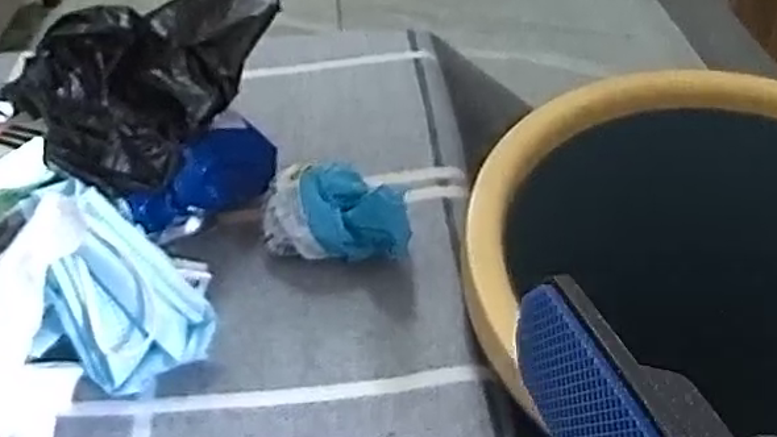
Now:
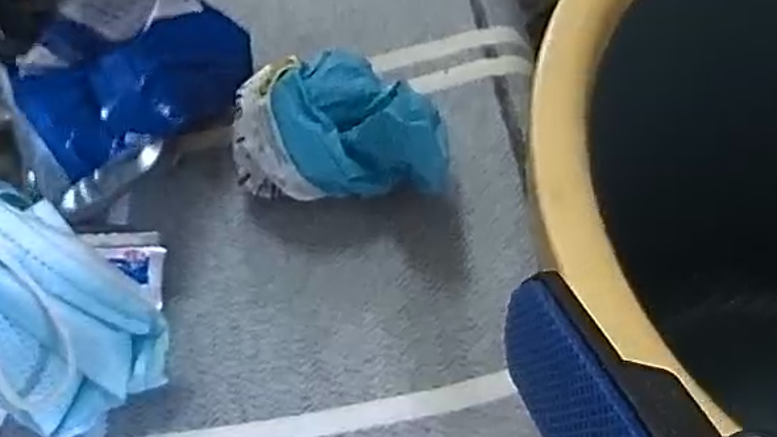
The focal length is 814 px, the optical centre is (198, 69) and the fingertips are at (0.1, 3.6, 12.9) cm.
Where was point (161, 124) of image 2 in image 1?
[209, 202]
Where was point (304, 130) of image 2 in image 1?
[319, 205]
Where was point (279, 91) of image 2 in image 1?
[305, 178]
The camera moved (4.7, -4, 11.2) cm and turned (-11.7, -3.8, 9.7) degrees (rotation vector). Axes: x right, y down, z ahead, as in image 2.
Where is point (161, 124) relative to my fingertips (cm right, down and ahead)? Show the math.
In image 1: (209, 202)
Lens distortion: small
With the camera's turn undone = (209, 202) rotated by (11.7, 3.8, -9.7) degrees = (271, 27)
Shift in x = 271 - 161 = 110 px
Pixels from centre = 271 - 198 = 73 px
Depth = (focal length * move right - pixels from centre * move ahead) / shift = (814 * 4.7 - 73 * 11.2) / 110 = (3825.8 - 817.6) / 110 = 3008.2 / 110 = 27.3 cm
Right of the camera = (x - centre x) * depth / focal length = (161 - 198) * 27.3 / 814 = -1.2 cm
Down from the camera = (y - centre y) * depth / focal length = (124 - 69) * 27.3 / 814 = 1.8 cm
Offset = (right, down, depth) - fingertips = (-1.2, 1.8, 27.3) - (0.1, 3.6, 12.9) = (-1.3, -1.8, 14.4) cm
Would the fingertips close on that exact spot? no
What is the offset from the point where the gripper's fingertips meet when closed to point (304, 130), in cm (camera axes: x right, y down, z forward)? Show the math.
In image 1: (319, 205)
Lens distortion: small
With the camera's turn undone = (319, 205) rotated by (11.7, 3.8, -9.7) degrees = (380, 12)
Shift in y = 12 - 130 = -118 px
Pixels from centre = 12 - 69 = -57 px
Depth = (focal length * move down - pixels from centre * move ahead) / shift = (814 * (-4) - (-57) * 11.2) / (-118) = (-3256 - (-638.4)) / (-118) = -2617.6 / (-118) = 22.2 cm
Right of the camera = (x - centre x) * depth / focal length = (304 - 198) * 22.2 / 814 = 2.9 cm
Down from the camera = (y - centre y) * depth / focal length = (130 - 69) * 22.2 / 814 = 1.7 cm
Offset = (right, down, depth) - fingertips = (2.9, 1.7, 22.2) - (0.1, 3.6, 12.9) = (2.8, -1.9, 9.3) cm
Would the fingertips close on that exact spot? no
